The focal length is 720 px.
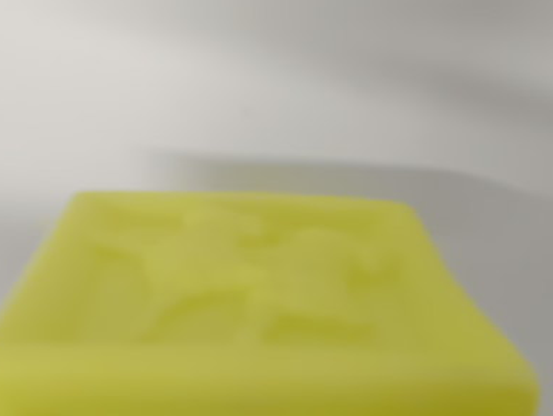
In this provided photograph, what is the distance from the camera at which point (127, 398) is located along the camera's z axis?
0.080 metres

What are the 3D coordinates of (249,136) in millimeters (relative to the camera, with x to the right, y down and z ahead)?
(-5, -14, 139)

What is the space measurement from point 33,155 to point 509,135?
0.091 m

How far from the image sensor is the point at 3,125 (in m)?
0.137

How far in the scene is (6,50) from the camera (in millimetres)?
133

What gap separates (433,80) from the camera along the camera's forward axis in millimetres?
136

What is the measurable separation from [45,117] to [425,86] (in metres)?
0.072

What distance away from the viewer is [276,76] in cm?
13.5

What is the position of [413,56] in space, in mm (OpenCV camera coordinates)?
(25, -28, 134)

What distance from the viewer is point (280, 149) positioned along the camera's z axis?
14.0cm

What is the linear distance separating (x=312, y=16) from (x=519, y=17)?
3.7 cm

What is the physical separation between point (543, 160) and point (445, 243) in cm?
2.4

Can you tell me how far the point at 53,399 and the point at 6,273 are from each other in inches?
2.91

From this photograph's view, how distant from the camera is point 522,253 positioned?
0.477 feet

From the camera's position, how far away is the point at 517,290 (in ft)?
0.484

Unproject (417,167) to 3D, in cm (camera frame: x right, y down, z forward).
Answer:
(2.7, -0.8, 14.1)

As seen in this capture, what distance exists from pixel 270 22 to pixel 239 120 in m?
0.019

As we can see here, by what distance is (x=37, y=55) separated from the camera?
0.133 m
